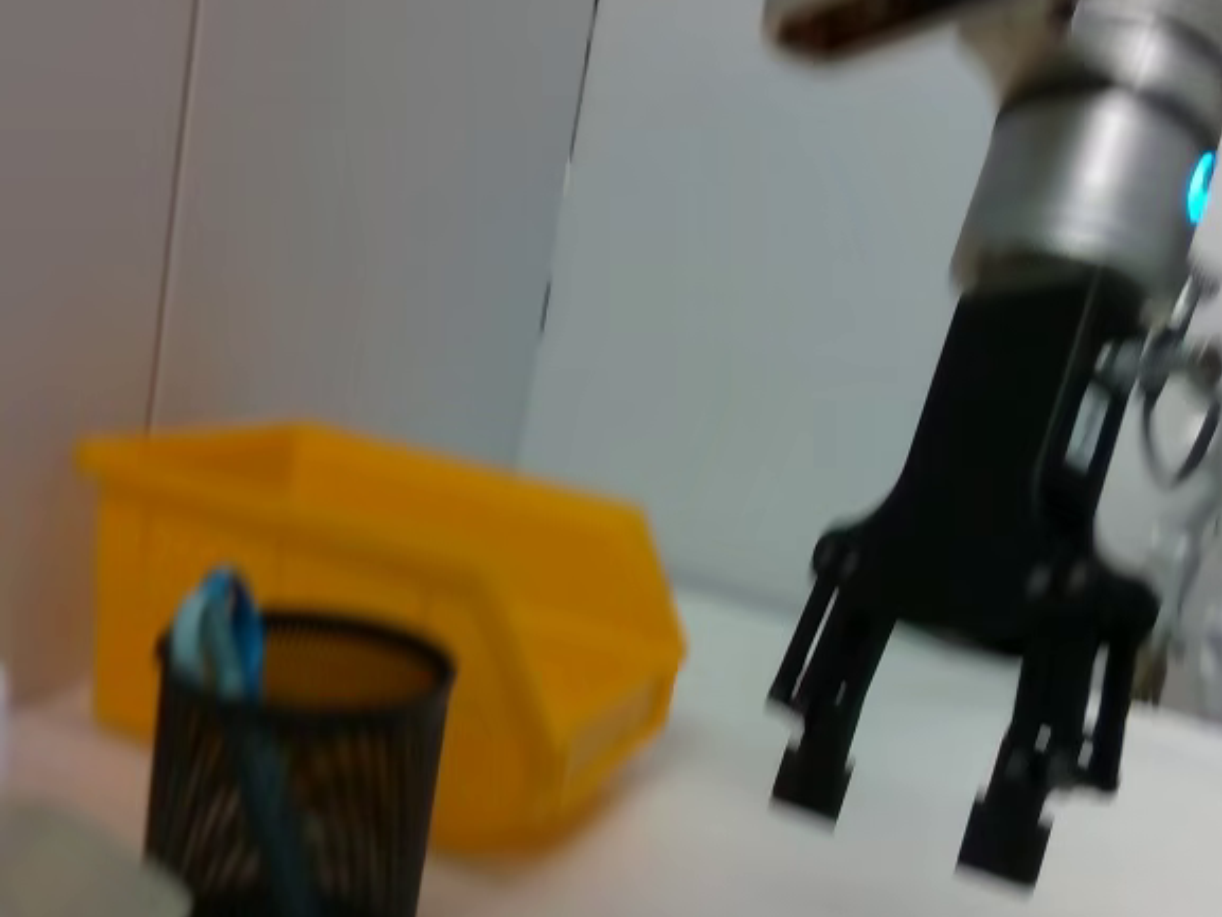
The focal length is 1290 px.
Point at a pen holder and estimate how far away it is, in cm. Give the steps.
Position in the image: (342, 744)
Edge pixels: (151, 803), (427, 823)
Size in pixels = sqrt((427 - 151)^2 + (823 - 803)^2) = 277 px
Physical size ≈ 7.4 cm
Depth = focal length * physical size / size in pixels = 1290 * 7.4 / 277 = 34.5 cm
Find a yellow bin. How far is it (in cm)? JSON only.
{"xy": [534, 577], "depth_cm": 57.9}
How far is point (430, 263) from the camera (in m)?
0.76
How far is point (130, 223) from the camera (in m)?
0.53
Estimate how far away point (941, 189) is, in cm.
83.0
